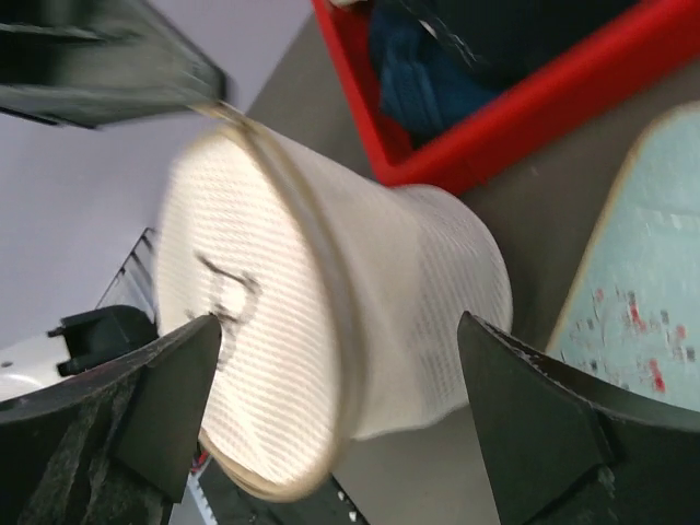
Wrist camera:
What is the fingertip distance to the red tray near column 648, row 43?
(A) 12.6 cm
(B) 25.7 cm
-> B
What's the along-axis gap between the gripper tips and the laundry bag near column 339, row 279? (in centimetres)
-> 1.7 cm.
